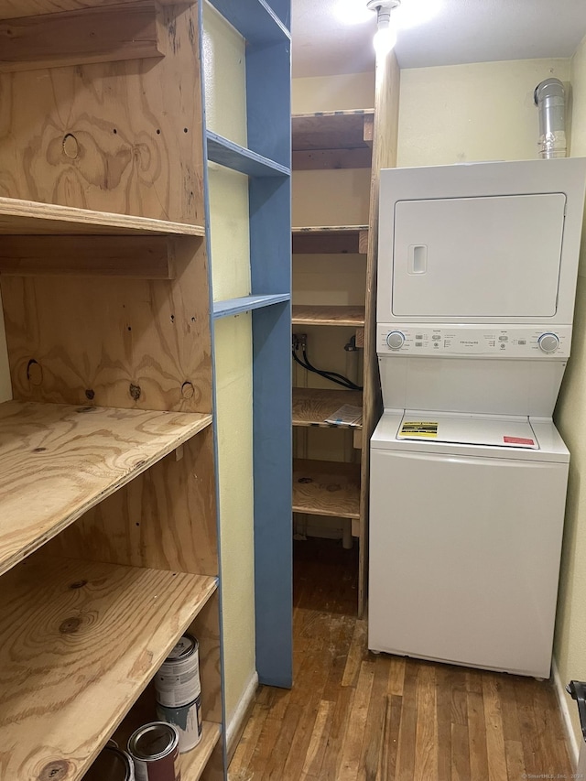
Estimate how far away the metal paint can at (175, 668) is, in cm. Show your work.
Endpoints: (182, 635), (186, 705)
Real span: about 15.1 cm
Span in pixels = sqrt((186 - 182)^2 + (705 - 635)^2) = 70 px
Focal length: about 580 px
Distance from the camera = focal length * real span / span in pixels = 580 * 15.1 / 70 = 125.1 cm
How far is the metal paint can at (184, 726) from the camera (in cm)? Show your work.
Endpoints: (200, 695), (181, 753)
Real span: about 13.5 cm
Span in pixels = sqrt((200 - 181)^2 + (753 - 695)^2) = 61 px
Distance from the camera = focal length * real span / span in pixels = 580 * 13.5 / 61 = 128.4 cm
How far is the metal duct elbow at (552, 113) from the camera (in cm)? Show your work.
Endpoints: (549, 78), (550, 158)
Real span: about 31.7 cm
Span in pixels = sqrt((550 - 549)^2 + (158 - 78)^2) = 80 px
Distance from the camera = focal length * real span / span in pixels = 580 * 31.7 / 80 = 229.8 cm
